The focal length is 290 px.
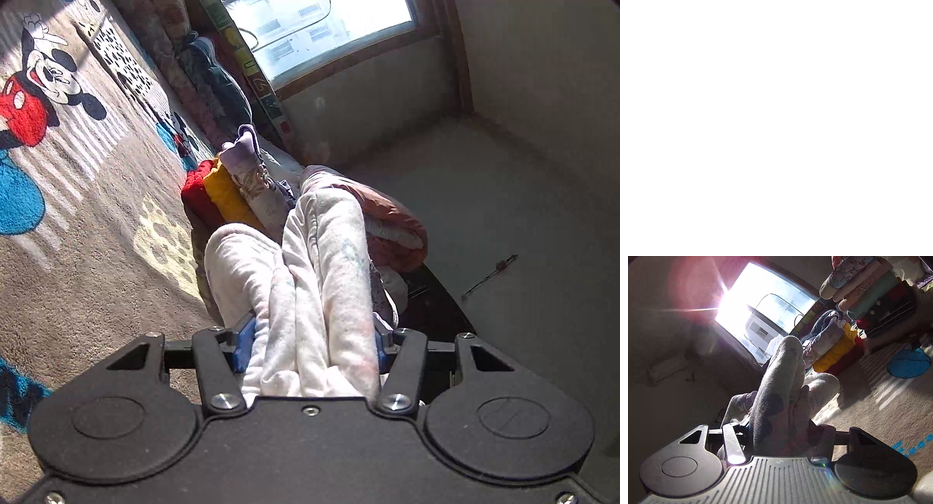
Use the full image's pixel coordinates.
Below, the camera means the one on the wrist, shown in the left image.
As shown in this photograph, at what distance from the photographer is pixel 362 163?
2.097 metres

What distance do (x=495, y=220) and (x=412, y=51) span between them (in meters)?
1.353

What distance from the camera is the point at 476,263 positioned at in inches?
52.90

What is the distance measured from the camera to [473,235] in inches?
56.58

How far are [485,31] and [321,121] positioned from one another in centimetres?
138.1

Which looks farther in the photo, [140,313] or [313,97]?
[313,97]

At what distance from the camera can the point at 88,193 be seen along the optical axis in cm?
21.7

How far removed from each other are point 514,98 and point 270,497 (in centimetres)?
231.7

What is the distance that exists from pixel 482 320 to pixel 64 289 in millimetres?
1449

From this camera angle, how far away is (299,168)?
5.064 ft

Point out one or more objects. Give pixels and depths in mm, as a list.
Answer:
- grey cartoon-mouse carpet [78, 240]: 180 mm

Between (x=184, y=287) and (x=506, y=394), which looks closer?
(x=506, y=394)

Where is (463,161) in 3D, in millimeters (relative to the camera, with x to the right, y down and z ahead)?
(1060, -622, 1768)

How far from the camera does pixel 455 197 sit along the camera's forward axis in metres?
1.632

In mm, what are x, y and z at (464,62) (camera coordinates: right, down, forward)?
(1185, -1459, 1670)

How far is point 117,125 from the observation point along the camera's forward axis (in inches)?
13.26

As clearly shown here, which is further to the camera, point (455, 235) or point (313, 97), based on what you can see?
point (313, 97)

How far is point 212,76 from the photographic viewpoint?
1.009 m
